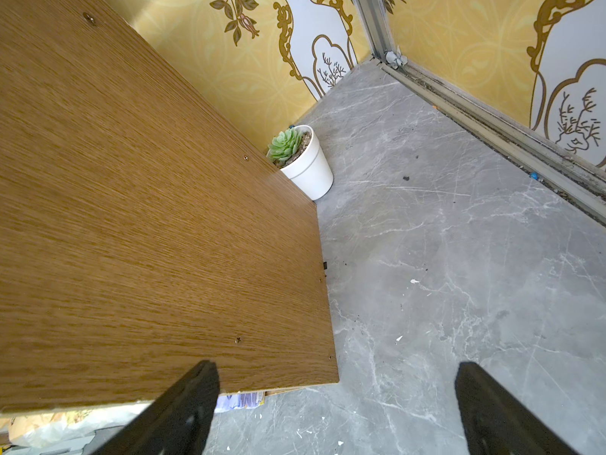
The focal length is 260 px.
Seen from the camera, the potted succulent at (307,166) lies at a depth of 400 mm.
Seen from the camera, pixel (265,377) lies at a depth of 222 mm.
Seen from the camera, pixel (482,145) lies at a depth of 333 mm.
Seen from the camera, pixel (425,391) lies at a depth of 261 mm.
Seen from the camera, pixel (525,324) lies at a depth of 235 mm.
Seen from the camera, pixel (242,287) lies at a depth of 238 mm.
